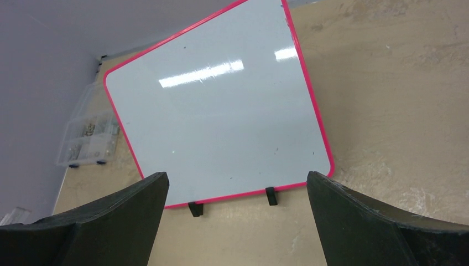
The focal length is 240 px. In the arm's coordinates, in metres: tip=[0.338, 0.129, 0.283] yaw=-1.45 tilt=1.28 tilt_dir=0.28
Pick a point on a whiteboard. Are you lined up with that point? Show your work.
Whiteboard: at (210, 94)
Where the gripper would land if lowered straight down: (316, 217)
Error right in the picture ≈ -0.113 m
Error up in the picture ≈ 0.175 m
Picture right, in the arm's axes = (cos(yaw), sin(yaw)) = (cos(-1.45), sin(-1.45)) = (0.121, -0.993)
Picture up, in the arm's axes = (-sin(yaw), cos(yaw)) = (0.993, 0.121)
Move = error right × picture right + error up × picture up = -0.113 × (0.121, -0.993) + 0.175 × (0.993, 0.121) = (0.160, 0.133) m
Goal = tip + move = (0.338, 0.129) + (0.160, 0.133) = (0.498, 0.262) m
Length of the move = √(0.160² + 0.133²) = 0.208 m
Lined up (within 0.02 m)? 0.208 ≥ 0.02, so no
